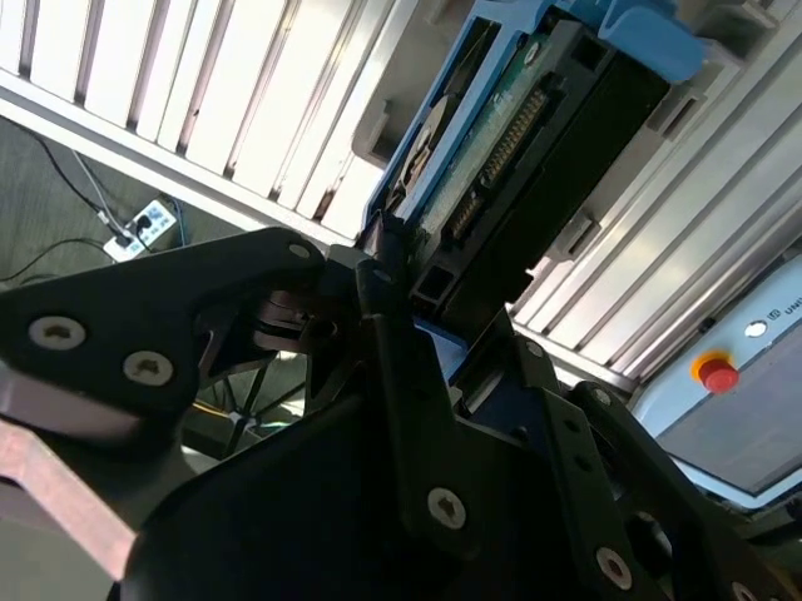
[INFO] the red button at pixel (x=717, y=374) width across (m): 0.031
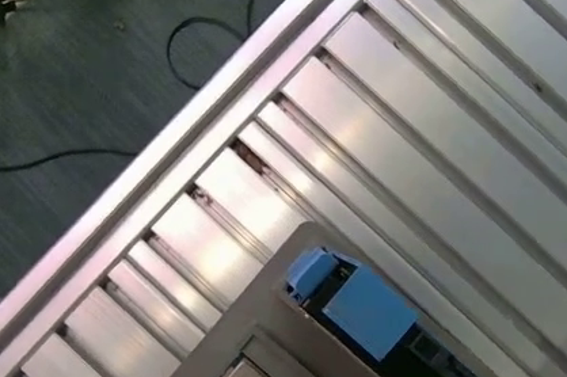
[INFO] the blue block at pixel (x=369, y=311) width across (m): 0.026
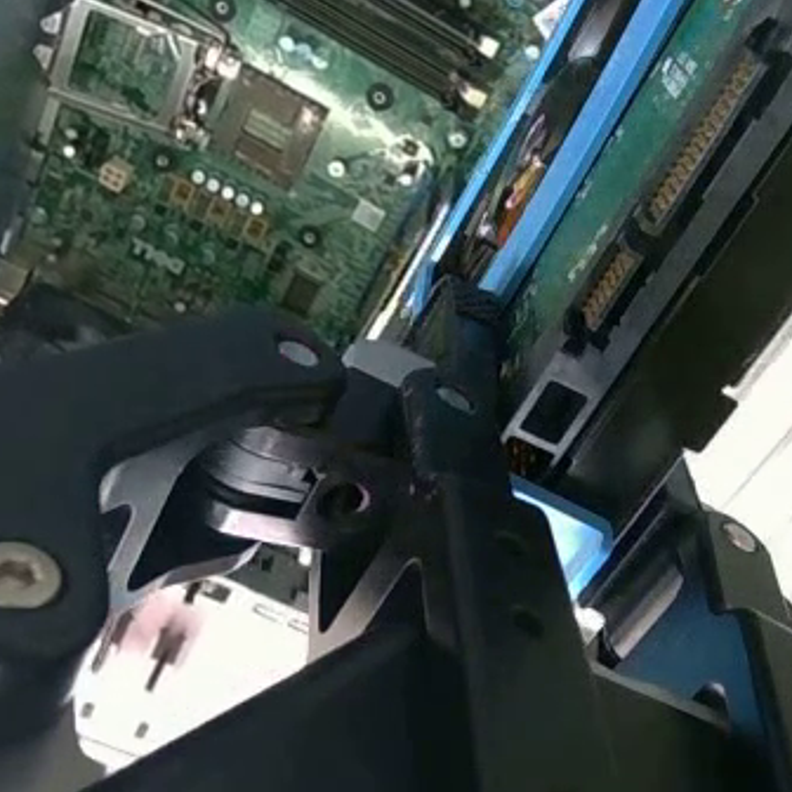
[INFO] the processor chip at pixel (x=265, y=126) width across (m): 0.043
